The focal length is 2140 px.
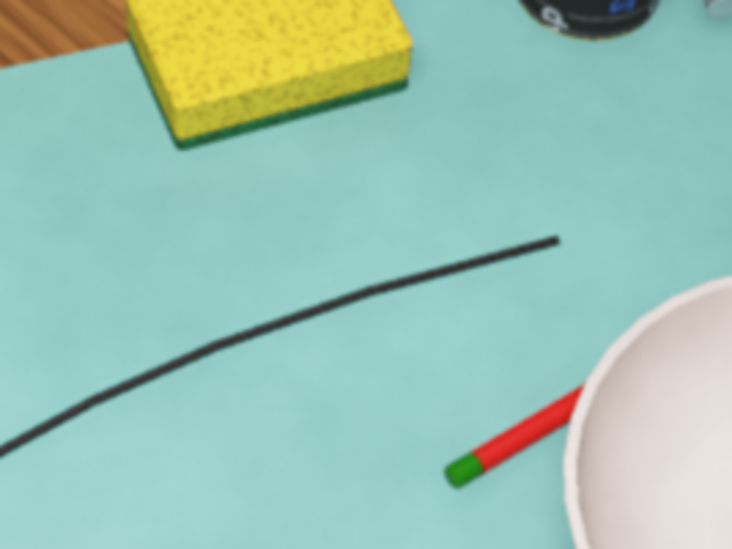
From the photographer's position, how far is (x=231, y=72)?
0.71m

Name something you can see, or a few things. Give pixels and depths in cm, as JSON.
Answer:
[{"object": "sponge", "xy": [267, 42], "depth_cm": 72.1}]

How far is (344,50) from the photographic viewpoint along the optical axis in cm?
72.0

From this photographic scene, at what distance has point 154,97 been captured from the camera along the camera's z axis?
0.73m

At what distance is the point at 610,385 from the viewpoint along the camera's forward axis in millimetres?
631

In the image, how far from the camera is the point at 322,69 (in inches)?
28.25

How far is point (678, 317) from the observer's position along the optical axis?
643 millimetres
